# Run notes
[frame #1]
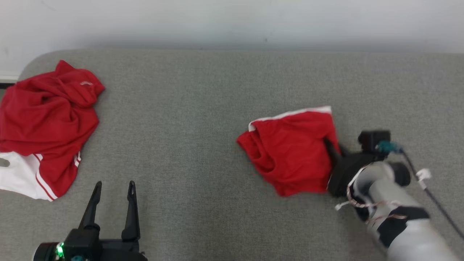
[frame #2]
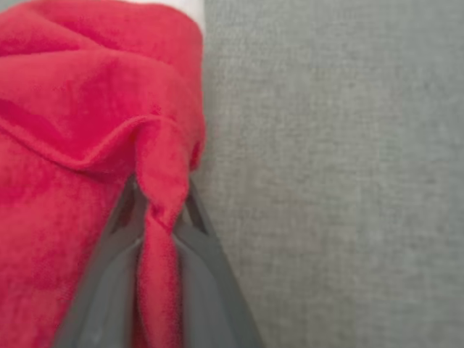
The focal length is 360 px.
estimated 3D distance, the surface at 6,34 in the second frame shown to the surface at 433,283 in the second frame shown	0.160 m.
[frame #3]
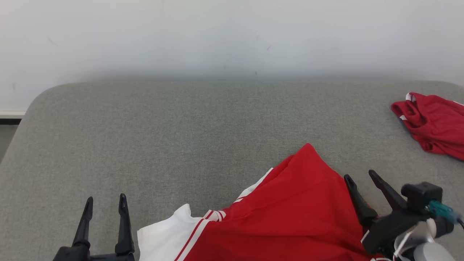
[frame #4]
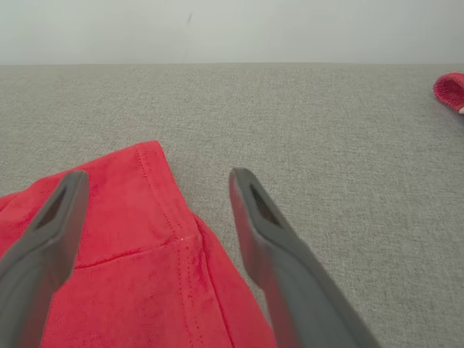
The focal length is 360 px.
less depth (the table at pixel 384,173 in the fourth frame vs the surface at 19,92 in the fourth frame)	The table at pixel 384,173 in the fourth frame.
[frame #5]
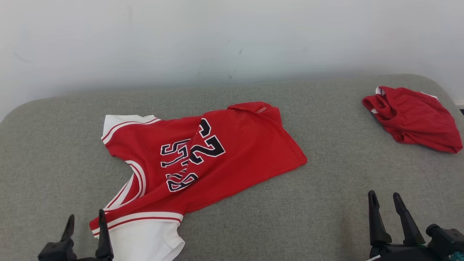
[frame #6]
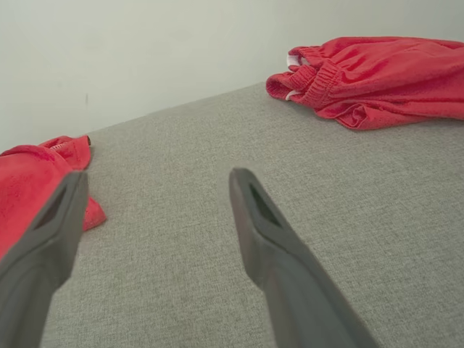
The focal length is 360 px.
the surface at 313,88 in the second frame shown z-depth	0.142 m.
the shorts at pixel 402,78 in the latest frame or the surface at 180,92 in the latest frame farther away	The surface at 180,92 in the latest frame.
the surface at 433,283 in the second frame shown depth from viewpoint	0.104 m.
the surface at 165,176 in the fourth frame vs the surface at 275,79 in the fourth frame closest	The surface at 165,176 in the fourth frame.
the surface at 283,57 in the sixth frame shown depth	0.619 m.
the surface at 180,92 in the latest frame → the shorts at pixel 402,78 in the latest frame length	0.394 m.
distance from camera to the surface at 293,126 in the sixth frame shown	0.343 m.
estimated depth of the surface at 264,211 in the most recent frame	0.095 m.
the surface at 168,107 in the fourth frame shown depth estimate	0.331 m.
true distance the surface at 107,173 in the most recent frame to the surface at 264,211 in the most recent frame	0.271 m.
